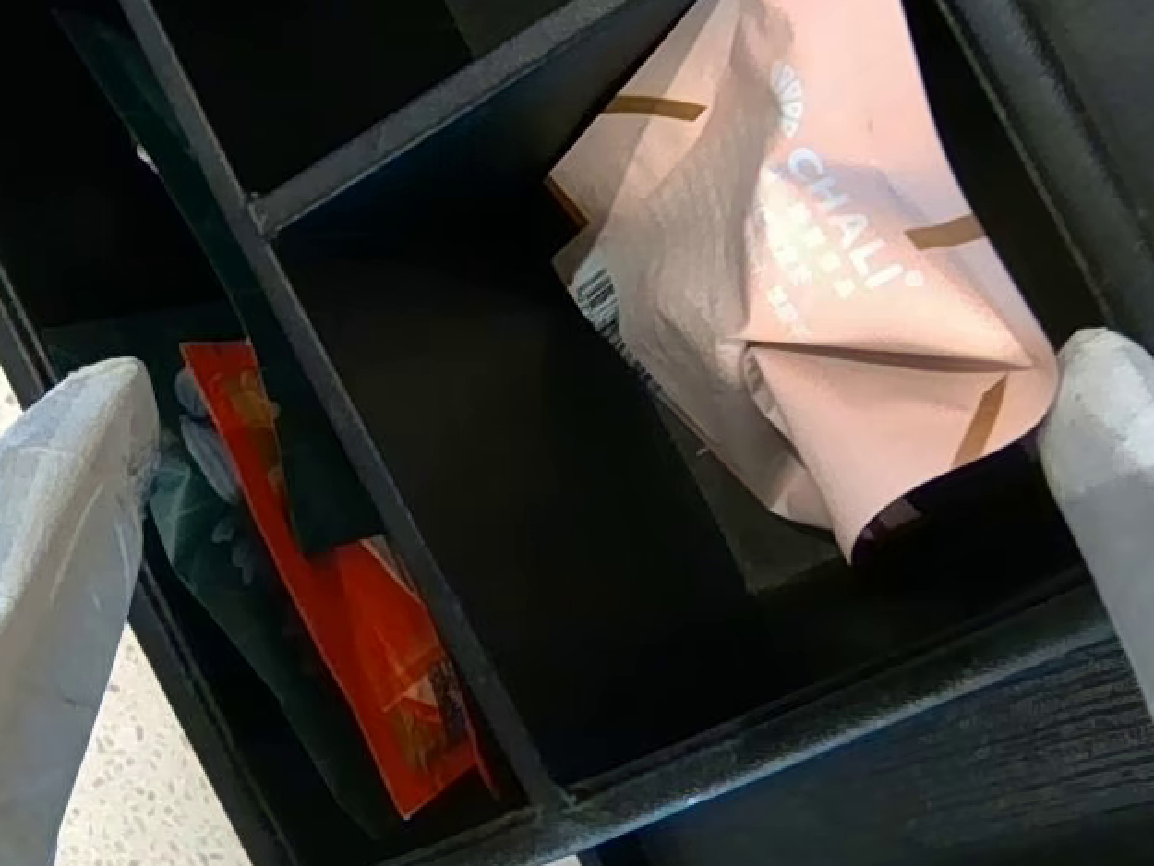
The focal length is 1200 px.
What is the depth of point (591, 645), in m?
0.16
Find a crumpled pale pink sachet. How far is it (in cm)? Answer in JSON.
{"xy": [824, 283], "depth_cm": 13.0}
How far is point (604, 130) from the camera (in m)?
0.15
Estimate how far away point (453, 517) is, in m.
0.15
